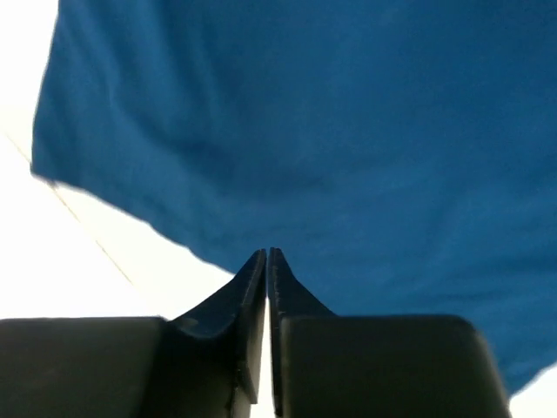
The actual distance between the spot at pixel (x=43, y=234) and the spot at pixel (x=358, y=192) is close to 12 inches.
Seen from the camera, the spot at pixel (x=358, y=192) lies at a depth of 9 inches.
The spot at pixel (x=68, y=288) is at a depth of 14 inches.
